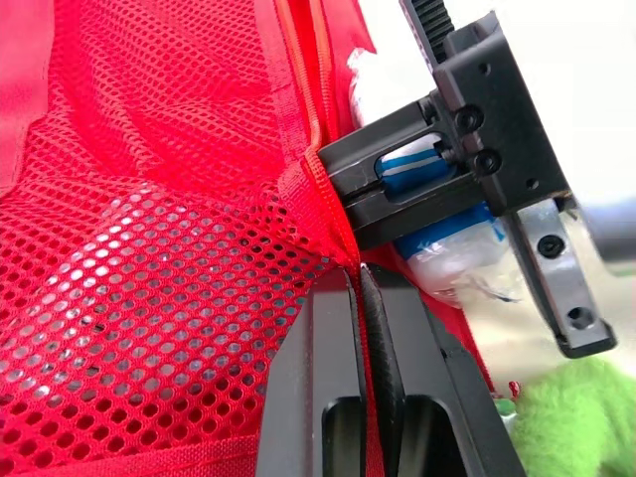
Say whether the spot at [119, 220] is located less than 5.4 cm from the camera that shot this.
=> no
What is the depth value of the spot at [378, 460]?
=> ~7.5 cm
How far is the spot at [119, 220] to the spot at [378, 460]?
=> ~9.6 cm
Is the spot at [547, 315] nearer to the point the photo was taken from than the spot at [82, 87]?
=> yes
